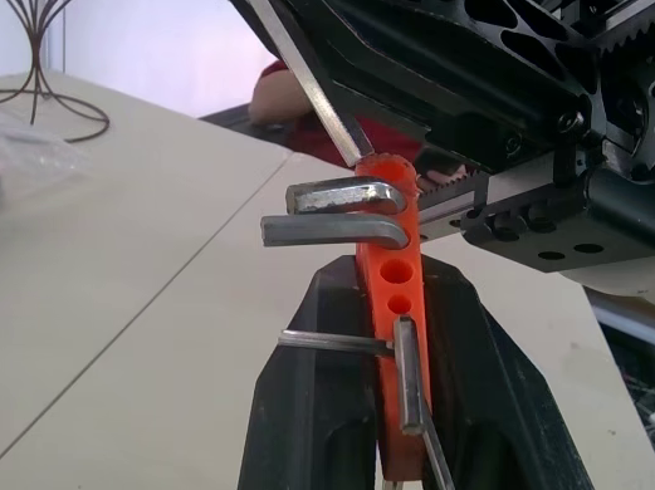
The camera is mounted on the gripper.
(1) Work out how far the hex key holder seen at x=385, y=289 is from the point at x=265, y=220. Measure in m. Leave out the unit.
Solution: 0.019
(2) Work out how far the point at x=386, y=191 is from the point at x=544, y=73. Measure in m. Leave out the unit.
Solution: 0.038
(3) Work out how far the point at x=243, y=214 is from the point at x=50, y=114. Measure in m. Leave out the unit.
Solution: 0.292
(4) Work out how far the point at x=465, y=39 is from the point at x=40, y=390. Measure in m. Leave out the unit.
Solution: 0.291
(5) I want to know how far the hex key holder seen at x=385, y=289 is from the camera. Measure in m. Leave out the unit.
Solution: 0.069
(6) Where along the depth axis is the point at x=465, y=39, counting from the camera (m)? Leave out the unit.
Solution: 0.077
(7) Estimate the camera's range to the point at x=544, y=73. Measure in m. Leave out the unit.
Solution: 0.082
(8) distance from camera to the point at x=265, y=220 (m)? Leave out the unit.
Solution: 0.068
